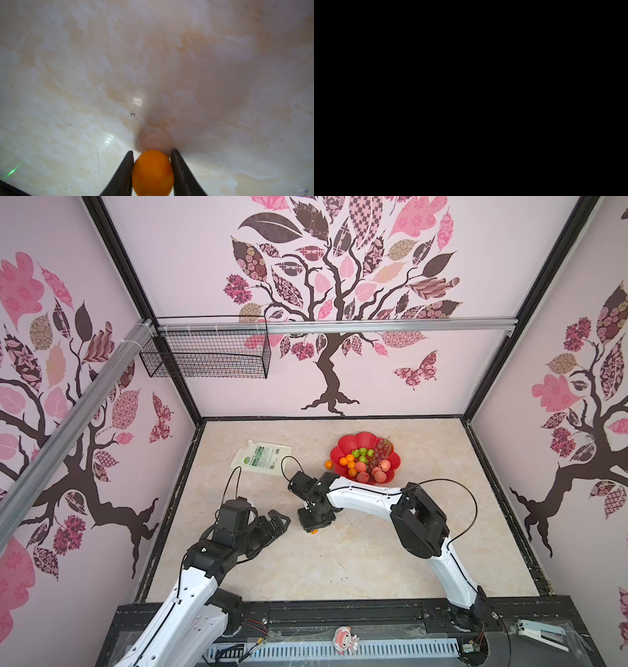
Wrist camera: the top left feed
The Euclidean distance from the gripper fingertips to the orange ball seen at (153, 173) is 1.9 centimeters.
